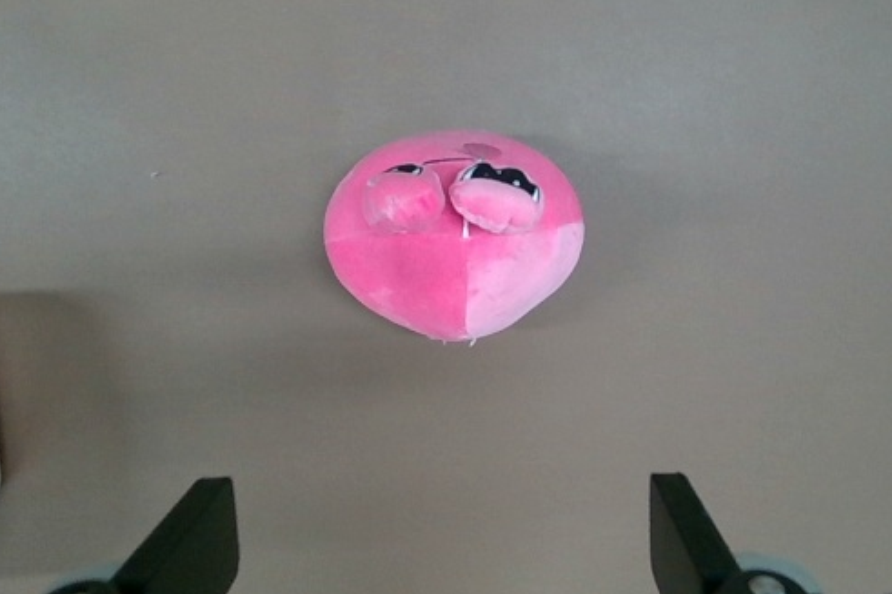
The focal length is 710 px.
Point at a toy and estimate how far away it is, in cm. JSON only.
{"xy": [455, 233], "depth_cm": 45.0}
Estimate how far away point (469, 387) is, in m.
0.607
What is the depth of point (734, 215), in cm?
58.9
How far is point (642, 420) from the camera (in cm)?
60.8
